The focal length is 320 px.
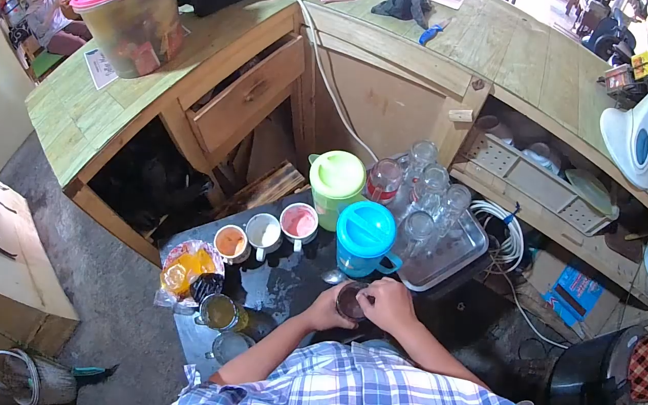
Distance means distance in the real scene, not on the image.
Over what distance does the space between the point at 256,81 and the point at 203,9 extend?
27.2cm

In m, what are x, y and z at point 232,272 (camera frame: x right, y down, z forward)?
(-0.214, 0.167, 0.714)

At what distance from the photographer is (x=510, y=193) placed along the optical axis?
0.871 metres

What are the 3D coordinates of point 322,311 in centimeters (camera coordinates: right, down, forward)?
(-0.3, 21.7, 60.0)

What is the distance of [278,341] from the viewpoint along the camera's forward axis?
1.682 feet

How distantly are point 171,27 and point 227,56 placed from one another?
16.3cm

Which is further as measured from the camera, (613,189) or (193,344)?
(613,189)

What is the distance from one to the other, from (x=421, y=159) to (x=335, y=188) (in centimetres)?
27.2

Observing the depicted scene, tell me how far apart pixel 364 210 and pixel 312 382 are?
0.348 meters

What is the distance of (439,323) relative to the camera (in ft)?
4.750

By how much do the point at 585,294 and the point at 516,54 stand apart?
1.175 metres

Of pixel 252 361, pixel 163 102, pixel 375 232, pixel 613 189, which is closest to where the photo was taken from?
pixel 252 361

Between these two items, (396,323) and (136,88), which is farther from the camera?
(136,88)

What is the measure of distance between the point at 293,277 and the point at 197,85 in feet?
1.686

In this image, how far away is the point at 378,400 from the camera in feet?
0.826

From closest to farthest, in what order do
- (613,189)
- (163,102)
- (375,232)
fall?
(375,232) < (163,102) < (613,189)

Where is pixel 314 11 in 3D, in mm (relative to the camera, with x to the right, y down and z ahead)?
(-29, -541, 785)

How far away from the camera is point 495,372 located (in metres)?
1.304

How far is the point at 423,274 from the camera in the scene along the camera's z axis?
72.5 cm

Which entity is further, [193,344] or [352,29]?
[352,29]

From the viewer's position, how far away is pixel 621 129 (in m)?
0.550

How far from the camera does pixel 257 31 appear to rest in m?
0.737

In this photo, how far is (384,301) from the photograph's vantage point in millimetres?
511
